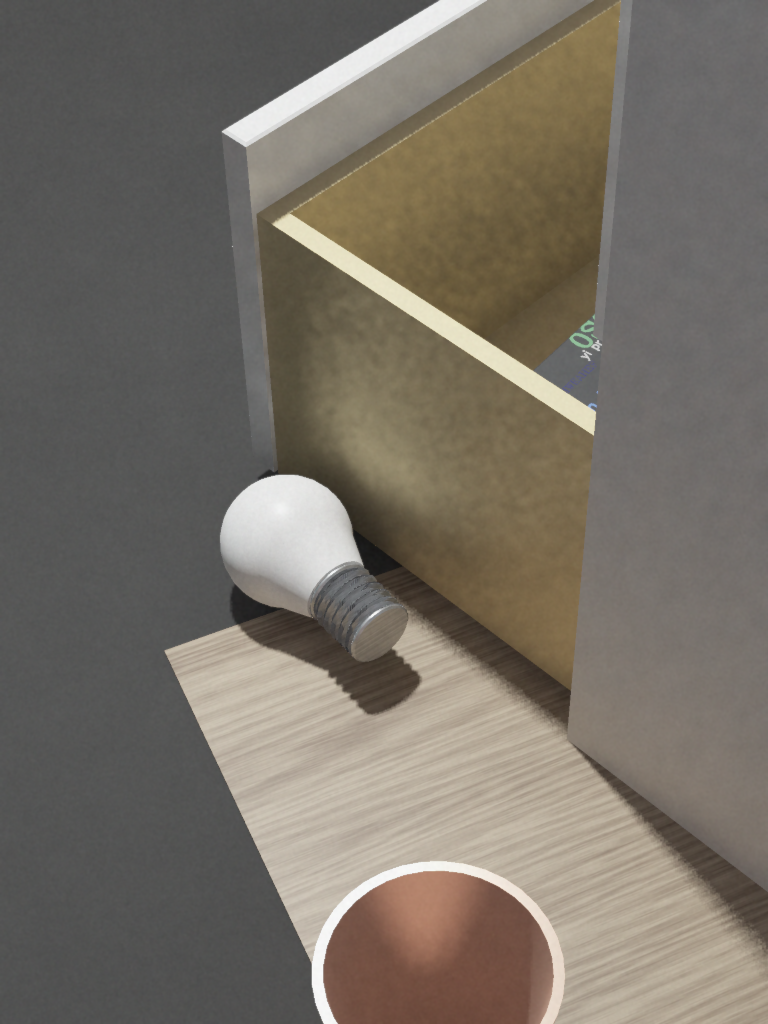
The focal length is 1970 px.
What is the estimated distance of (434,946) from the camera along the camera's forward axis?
577 mm

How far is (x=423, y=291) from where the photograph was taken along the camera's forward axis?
2.477 feet

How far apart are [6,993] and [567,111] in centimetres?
38.8

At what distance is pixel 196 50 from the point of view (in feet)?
3.167

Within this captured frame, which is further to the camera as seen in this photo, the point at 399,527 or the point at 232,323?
the point at 232,323

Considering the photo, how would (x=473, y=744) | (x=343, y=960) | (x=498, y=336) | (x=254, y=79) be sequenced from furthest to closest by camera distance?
(x=254, y=79), (x=498, y=336), (x=473, y=744), (x=343, y=960)

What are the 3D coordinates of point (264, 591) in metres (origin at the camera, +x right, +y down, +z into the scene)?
(-0.043, 0.028, 0.702)

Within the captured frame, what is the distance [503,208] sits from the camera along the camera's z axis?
0.765 metres

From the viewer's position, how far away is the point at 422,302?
2.088 ft

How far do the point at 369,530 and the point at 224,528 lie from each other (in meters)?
0.059

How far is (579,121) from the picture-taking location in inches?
30.40

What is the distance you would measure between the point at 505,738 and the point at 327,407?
0.134 m

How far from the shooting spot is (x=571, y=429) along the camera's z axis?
60.2 centimetres

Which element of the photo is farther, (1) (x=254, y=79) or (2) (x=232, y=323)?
(1) (x=254, y=79)

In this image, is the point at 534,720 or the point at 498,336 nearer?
the point at 534,720

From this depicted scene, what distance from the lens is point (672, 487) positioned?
55.9 cm

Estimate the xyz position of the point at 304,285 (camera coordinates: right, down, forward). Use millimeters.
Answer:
(-27, -77, 671)

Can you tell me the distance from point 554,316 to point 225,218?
16.3cm

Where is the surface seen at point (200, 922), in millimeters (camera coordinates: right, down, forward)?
(-60, 134, 641)

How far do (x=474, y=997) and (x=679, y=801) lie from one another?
0.354ft

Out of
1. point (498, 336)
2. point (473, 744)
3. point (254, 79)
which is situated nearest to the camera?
point (473, 744)

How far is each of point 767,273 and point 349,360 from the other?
0.729ft

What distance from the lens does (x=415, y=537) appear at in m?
0.712
